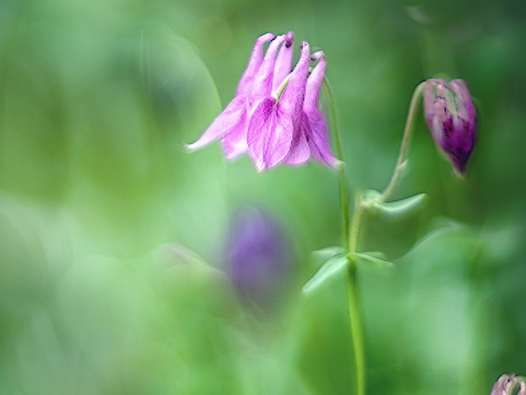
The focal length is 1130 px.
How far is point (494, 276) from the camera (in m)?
0.38
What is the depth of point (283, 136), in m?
0.31
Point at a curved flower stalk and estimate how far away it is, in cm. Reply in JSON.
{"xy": [301, 139], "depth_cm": 31.6}
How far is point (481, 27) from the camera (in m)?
0.41
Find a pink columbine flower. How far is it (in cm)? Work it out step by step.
Pixel: (275, 108)
Edge pixels: (254, 164), (303, 42)
Span in pixels = sqrt((303 - 254)**2 + (164 - 42)**2) = 131 px
True span ~ 3.7 cm
Depth = focal length * true span / span in pixels = 1130 * 3.7 / 131 = 31.9 cm
